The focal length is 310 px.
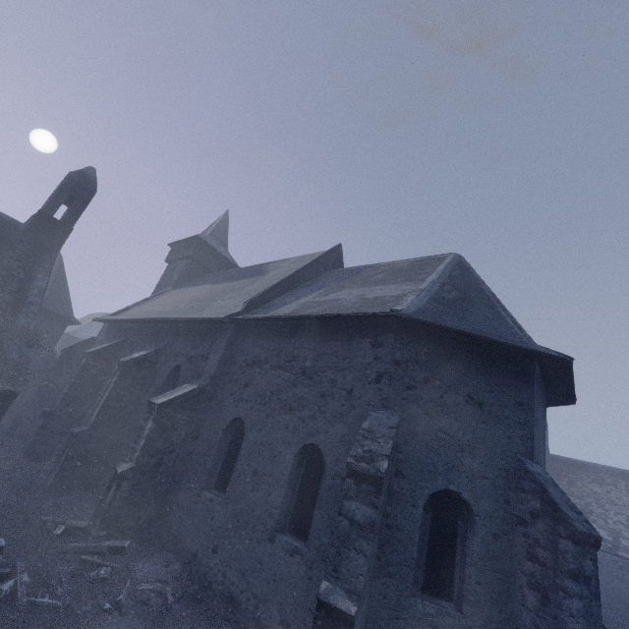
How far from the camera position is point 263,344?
10094 mm

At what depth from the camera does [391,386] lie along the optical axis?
7.00 m

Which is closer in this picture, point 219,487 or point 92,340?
point 219,487

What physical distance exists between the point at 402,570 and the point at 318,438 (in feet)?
9.29

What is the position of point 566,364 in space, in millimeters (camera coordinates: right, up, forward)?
(5523, -1087, 6891)

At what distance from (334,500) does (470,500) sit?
269cm

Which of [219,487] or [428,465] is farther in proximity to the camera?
[219,487]

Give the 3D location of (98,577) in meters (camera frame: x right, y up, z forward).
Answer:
(-4.57, -5.57, 6.66)

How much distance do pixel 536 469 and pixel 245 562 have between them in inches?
257

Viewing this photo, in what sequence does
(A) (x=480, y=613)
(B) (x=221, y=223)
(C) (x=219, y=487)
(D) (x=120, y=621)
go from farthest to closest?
(B) (x=221, y=223), (C) (x=219, y=487), (D) (x=120, y=621), (A) (x=480, y=613)

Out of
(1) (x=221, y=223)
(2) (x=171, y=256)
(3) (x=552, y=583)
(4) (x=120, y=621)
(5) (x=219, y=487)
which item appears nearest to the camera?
(3) (x=552, y=583)

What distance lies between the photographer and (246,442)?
340 inches

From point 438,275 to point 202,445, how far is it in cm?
893

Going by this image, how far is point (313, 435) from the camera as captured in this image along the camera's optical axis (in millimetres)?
7484

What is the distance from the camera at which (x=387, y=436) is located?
239 inches

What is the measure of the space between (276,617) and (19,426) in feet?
60.9

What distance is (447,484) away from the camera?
6344 mm

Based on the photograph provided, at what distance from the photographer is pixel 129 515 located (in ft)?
27.6

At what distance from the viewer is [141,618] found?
247 inches

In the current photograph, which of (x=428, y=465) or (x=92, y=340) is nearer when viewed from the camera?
(x=428, y=465)

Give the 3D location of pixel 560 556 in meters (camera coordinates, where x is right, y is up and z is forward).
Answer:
(4.17, -4.10, 5.32)

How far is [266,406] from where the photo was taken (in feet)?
28.9

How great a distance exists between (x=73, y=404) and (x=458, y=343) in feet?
54.1
